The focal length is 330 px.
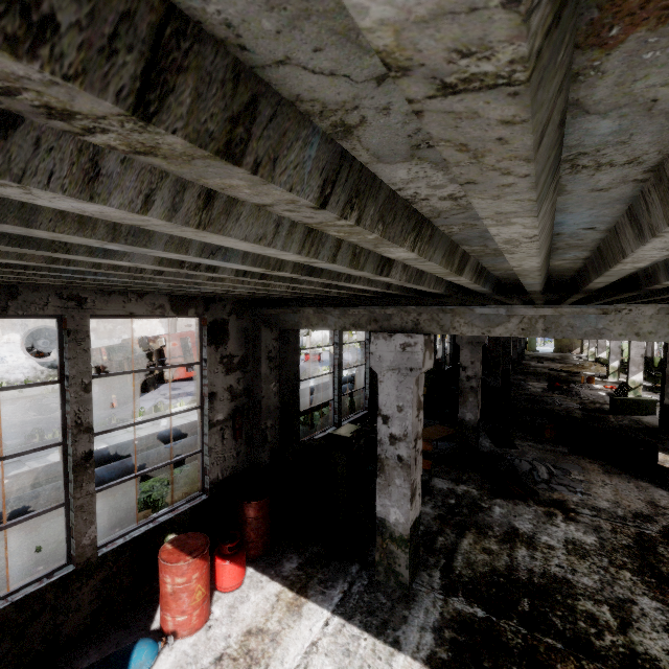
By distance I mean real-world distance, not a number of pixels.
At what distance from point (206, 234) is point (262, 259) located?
0.92m

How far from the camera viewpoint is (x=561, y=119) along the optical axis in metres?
0.75

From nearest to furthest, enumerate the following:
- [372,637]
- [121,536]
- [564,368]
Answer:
[372,637] < [121,536] < [564,368]

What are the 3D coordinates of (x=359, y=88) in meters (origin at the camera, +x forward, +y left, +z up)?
(0.70, -0.05, 0.51)

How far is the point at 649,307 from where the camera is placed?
345 centimetres

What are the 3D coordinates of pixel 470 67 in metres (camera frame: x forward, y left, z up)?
(0.41, -0.17, 0.33)

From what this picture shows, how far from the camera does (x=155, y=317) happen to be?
199 inches

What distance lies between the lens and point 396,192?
4.21 feet

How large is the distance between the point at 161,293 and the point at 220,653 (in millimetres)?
4759

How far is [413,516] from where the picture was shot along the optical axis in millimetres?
5141

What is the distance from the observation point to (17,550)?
6070mm

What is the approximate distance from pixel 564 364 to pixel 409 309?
105ft

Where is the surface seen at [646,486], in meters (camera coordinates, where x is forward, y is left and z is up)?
(8.34, -7.78, -3.79)

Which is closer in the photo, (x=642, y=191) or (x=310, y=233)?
(x=642, y=191)

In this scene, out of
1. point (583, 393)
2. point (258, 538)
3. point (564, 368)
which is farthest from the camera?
point (564, 368)

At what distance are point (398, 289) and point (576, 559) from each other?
5822 mm

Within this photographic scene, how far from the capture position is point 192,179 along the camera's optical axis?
0.76 metres

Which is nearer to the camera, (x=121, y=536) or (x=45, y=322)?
(x=121, y=536)

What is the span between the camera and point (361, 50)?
1.96 feet

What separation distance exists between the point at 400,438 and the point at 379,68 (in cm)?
492

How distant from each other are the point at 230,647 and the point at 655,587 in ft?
21.0

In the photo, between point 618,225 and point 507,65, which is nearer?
point 507,65

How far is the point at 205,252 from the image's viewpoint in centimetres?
183
